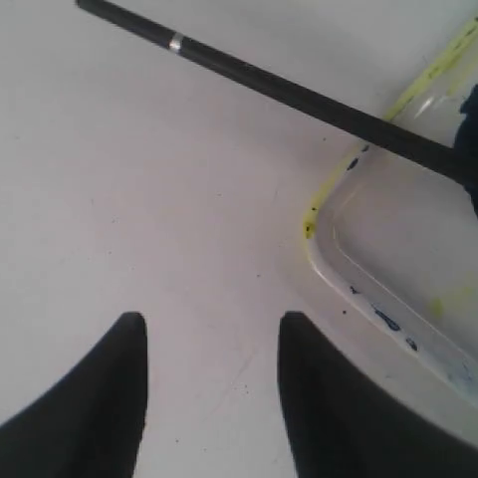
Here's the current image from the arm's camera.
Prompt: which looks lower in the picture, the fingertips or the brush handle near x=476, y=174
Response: the fingertips

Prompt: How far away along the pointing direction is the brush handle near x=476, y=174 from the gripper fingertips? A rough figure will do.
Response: 14cm

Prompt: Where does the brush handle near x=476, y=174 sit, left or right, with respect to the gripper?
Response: right

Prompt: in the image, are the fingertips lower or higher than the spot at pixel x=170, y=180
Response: lower

